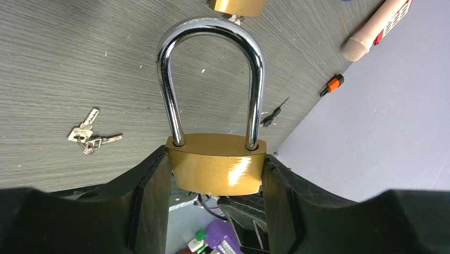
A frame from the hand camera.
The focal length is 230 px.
the padlock at x=216, y=160 or the key at x=81, y=132 nearer camera ... The padlock.
width across the padlock at x=216, y=160 ... 4.8 cm.
